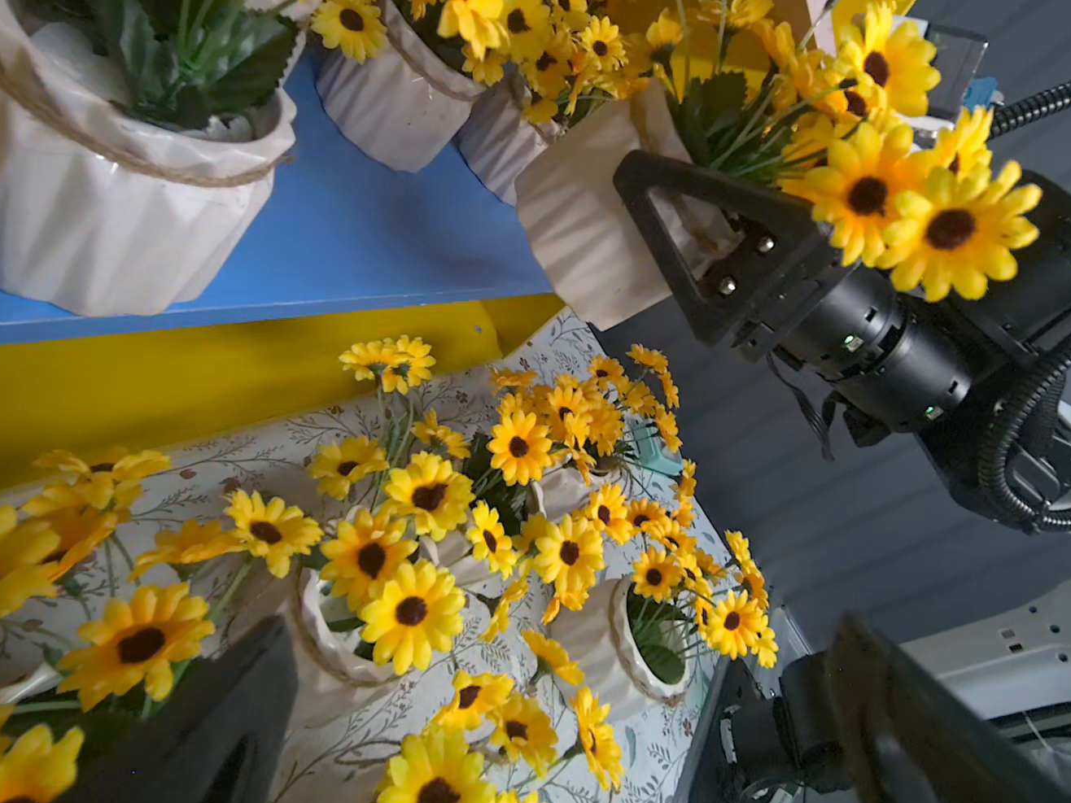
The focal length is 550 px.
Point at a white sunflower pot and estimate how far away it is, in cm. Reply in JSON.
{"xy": [101, 211], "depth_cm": 15.9}
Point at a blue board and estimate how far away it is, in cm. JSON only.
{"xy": [361, 235], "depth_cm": 32.2}
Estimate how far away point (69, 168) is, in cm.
15.1
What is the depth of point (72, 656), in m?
0.167
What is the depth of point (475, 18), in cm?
15.2
